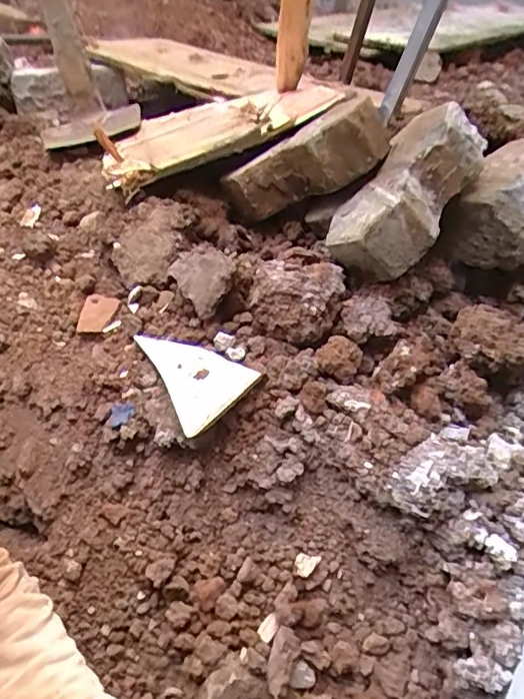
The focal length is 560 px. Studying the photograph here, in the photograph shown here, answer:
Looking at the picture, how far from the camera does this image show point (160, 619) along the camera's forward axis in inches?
18.77

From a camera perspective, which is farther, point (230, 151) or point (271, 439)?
point (230, 151)

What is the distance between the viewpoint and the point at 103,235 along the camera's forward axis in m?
0.64

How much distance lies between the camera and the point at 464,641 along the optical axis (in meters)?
0.42

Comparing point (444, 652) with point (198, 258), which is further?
point (198, 258)

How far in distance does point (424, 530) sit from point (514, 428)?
0.14 metres

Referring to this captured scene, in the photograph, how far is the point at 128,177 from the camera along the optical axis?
2.119 feet

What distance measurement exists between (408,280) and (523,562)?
0.28 metres

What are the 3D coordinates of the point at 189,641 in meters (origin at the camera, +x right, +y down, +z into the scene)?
(-0.060, 0.240, 0.462)

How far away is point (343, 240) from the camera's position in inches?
22.04

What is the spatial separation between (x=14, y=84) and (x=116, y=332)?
709 millimetres

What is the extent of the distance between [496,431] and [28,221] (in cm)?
60.1

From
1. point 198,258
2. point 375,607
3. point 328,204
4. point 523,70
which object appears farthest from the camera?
point 523,70

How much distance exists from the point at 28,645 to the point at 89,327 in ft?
1.12

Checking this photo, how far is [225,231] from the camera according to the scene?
26.27 inches

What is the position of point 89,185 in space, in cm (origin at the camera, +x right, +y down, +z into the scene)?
(-23.5, -22.2, 76.3)

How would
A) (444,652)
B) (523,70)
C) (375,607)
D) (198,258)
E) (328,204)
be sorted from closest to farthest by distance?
(444,652)
(375,607)
(198,258)
(328,204)
(523,70)

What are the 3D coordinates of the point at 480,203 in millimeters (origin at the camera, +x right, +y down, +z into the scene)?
(227, -151, 582)

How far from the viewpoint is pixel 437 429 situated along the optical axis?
503 mm

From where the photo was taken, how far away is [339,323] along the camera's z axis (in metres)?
0.54

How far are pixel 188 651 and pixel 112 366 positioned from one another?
0.27 m

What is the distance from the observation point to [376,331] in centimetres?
53.8
